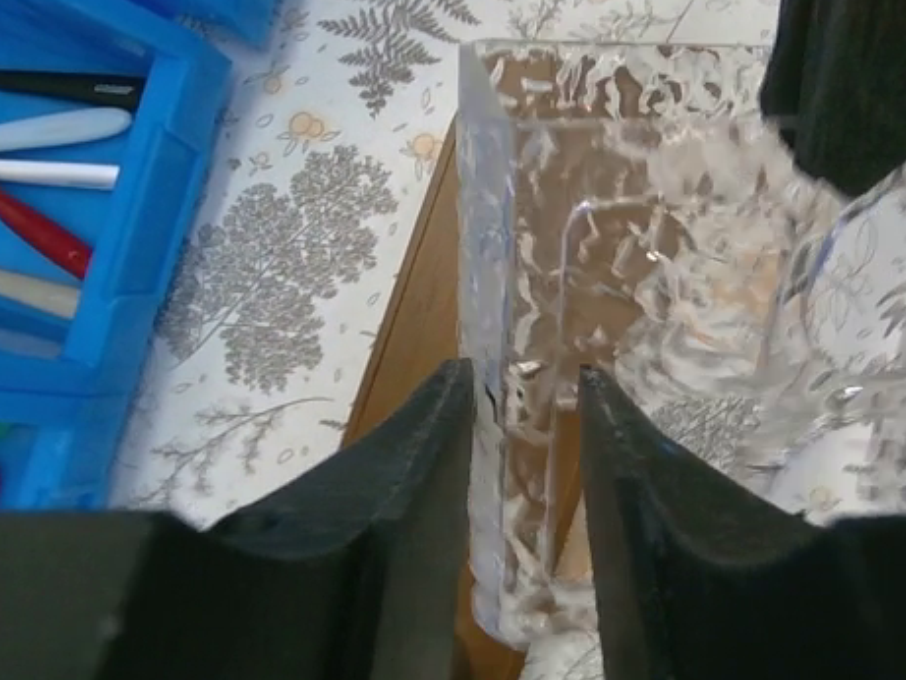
Question: How much left-right adjustment before the fingers are lined up with the toothbrush at (48, 236)? Roughly is fine. Tell me briefly.
Answer: 22 cm left, approximately.

Question: Quick one: depth of the toothbrush at (48, 236)? Roughly is fine. Answer in a sentence.
Answer: It's about 35 cm away.

